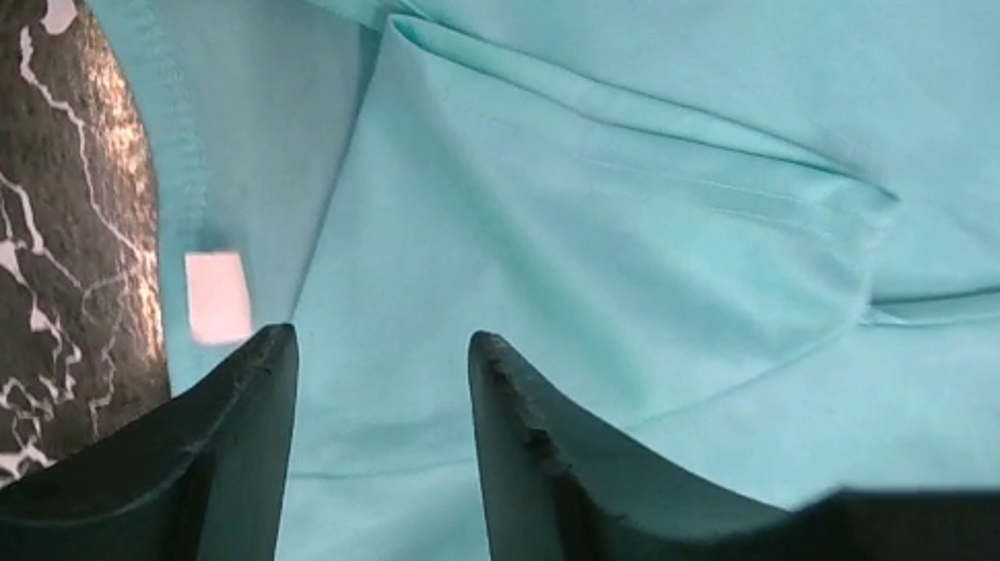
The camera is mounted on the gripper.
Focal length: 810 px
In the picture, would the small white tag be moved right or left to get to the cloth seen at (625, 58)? right
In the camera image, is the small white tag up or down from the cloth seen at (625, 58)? down
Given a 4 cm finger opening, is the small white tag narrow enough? Yes
